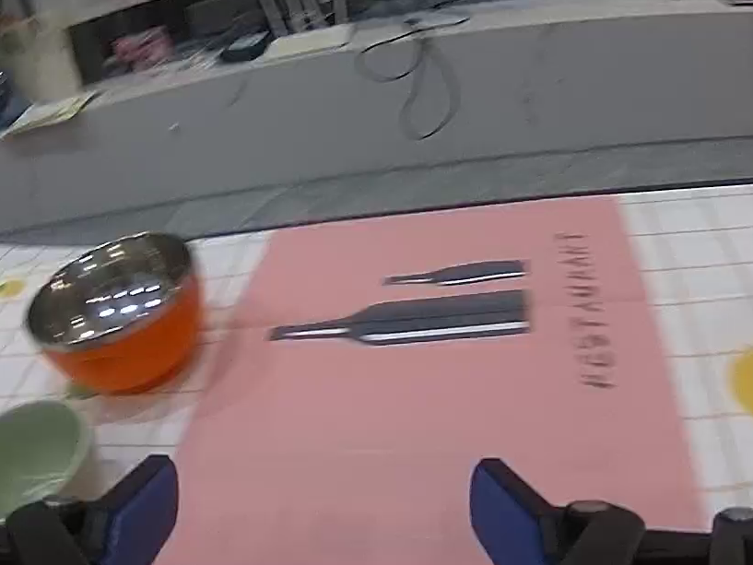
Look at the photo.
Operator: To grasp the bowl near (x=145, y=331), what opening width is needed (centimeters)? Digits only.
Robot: 10.6
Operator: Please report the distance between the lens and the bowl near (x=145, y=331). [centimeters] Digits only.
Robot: 40.1
